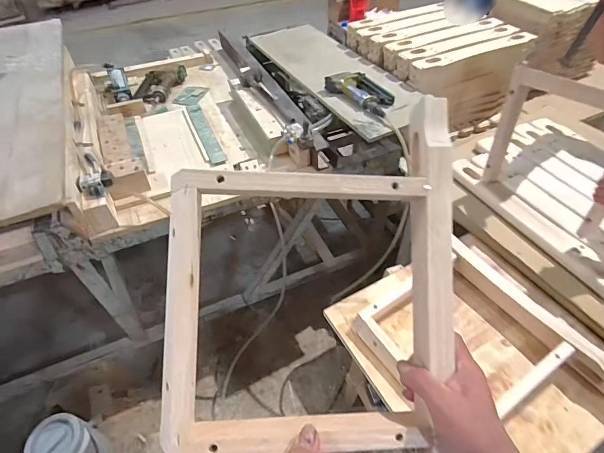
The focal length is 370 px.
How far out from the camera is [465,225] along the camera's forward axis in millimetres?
969

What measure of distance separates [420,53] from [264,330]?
3.913ft

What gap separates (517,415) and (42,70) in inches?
61.59

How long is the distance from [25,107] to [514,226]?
1.40m

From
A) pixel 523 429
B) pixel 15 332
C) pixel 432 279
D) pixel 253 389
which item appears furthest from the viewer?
pixel 15 332

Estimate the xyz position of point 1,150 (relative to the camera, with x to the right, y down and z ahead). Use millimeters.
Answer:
(-738, -186, 899)

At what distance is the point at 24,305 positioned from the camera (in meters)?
1.78

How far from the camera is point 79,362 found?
125.0cm

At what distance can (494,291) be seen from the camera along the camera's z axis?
79.0 centimetres

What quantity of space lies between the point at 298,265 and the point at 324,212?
12.52 inches

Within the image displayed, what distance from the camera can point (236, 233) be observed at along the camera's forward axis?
1.96m

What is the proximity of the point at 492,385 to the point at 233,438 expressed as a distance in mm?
558

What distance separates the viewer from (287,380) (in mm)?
1486

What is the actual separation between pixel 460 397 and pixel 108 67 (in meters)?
1.54

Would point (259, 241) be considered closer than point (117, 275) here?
No

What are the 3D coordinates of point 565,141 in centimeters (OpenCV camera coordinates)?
(78.4, -25.3, 108.8)

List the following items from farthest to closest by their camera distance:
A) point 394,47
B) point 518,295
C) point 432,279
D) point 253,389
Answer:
point 253,389, point 394,47, point 518,295, point 432,279

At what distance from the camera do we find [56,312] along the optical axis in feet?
5.12

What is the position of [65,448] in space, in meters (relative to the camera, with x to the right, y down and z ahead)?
(-0.697, 0.655, 1.078)

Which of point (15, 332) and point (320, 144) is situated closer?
point (320, 144)

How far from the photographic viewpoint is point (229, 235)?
1.93 m

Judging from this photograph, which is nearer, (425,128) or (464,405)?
(464,405)

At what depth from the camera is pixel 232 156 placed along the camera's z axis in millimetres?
1115
